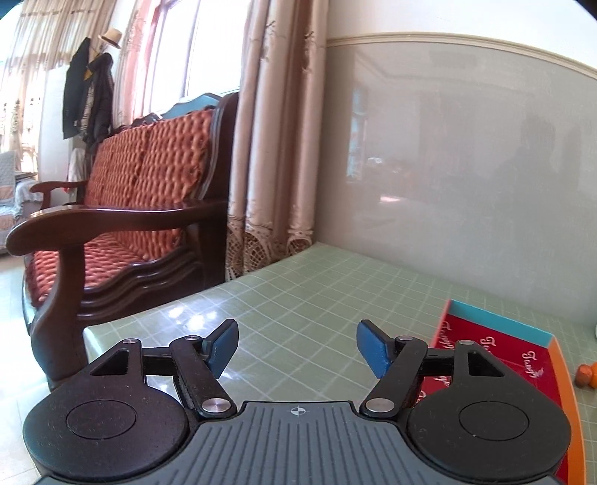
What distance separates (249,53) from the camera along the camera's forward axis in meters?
0.535

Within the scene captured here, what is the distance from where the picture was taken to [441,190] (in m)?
0.518

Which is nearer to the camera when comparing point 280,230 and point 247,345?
point 247,345

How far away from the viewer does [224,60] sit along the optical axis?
0.971 m

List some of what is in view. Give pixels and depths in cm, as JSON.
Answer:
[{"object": "wooden sofa", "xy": [149, 194], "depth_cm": 86.6}, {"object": "red-lined box", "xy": [522, 358], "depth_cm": 25.9}, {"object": "green gridded tabletop", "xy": [299, 283], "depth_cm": 45.0}]

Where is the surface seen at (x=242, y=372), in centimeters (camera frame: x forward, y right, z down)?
(25.0, -5.4, 11.2)

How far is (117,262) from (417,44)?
1054mm

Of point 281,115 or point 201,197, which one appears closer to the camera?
point 281,115

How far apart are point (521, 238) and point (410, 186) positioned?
269 mm

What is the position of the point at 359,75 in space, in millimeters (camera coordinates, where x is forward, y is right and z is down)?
(561, 149, -440)

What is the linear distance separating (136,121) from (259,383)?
1.475 m

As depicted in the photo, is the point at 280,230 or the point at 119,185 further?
the point at 119,185

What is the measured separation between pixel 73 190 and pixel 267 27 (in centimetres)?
190.9

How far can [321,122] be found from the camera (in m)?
0.603

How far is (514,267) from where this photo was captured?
446 millimetres

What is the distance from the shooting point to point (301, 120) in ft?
1.947

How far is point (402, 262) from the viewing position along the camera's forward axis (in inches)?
23.71

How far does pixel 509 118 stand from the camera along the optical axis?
0.387 meters
